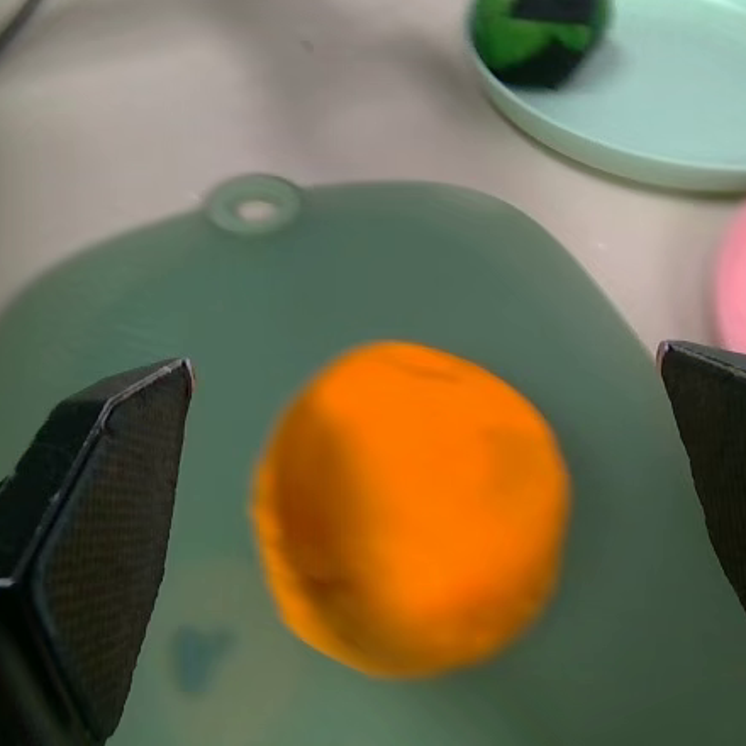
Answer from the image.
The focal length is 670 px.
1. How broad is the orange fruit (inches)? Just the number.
2.8
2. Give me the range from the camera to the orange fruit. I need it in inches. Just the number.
5.1
